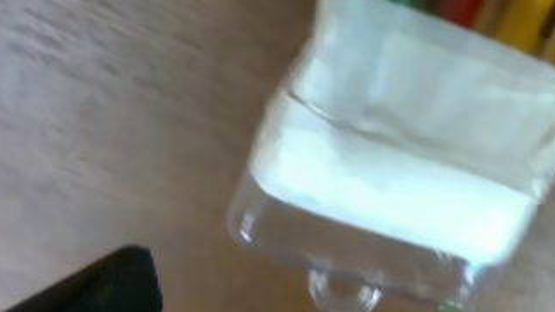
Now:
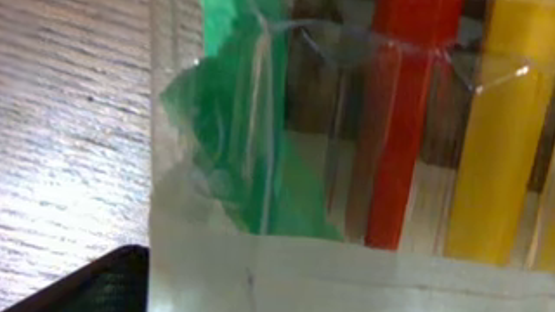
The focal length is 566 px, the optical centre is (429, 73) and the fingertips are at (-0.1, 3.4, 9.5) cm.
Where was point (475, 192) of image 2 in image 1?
[520, 6]
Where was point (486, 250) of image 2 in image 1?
[520, 43]
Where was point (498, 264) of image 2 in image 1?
[526, 53]
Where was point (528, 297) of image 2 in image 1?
[538, 77]
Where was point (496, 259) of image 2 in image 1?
[525, 50]
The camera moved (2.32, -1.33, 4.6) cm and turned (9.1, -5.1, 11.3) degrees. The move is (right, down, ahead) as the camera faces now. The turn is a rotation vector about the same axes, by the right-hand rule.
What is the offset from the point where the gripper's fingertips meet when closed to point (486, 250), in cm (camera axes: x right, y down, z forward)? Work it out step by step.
In image 1: (520, 43)
Lens distortion: small
With the camera's turn undone = (520, 43) rotated by (-9.1, 5.1, -11.3) degrees = (574, 110)
Shift in y = 110 − 250 = -140 px
Pixels from centre = 110 − 73 = 37 px
Depth = (focal length × move down − pixels from centre × move ahead) / shift = (566 × (-1.33) − 37 × 4.6) / (-140) = (-752.78 − 170.2) / (-140) = -922.98 / (-140) = 6.6 cm
Right of the camera = (x − centre x) × depth / focal length = (486 − 429) × 6.6 / 566 = 0.7 cm
Down from the camera = (y − centre y) × depth / focal length = (250 − 73) × 6.6 / 566 = 2.1 cm
From the fingertips = (right, down, depth) − fingertips = (0.7, 2.1, 6.6) − (-0.1, 3.4, 9.5) = (0.8, -1.3, -2.9) cm
Between the fingers? no
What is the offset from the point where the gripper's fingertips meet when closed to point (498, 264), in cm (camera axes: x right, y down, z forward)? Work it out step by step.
In image 1: (526, 53)
Lens distortion: small
With the camera's turn undone = (526, 53) rotated by (-9.1, 5.1, -11.3) degrees = (582, 119)
Shift in y = 119 − 264 = -145 px
Pixels from centre = 119 − 73 = 46 px
Depth = (focal length × move down − pixels from centre × move ahead) / shift = (566 × (-1.33) − 46 × 4.6) / (-145) = (-752.78 − 211.6) / (-145) = -964.38 / (-145) = 6.7 cm
Right of the camera = (x − centre x) × depth / focal length = (498 − 429) × 6.7 / 566 = 0.8 cm
Down from the camera = (y − centre y) × depth / focal length = (264 − 73) × 6.7 / 566 = 2.3 cm
From the fingertips = (right, down, depth) − fingertips = (0.8, 2.3, 6.7) − (-0.1, 3.4, 9.5) = (0.9, -1.1, -2.8) cm
Between the fingers? no
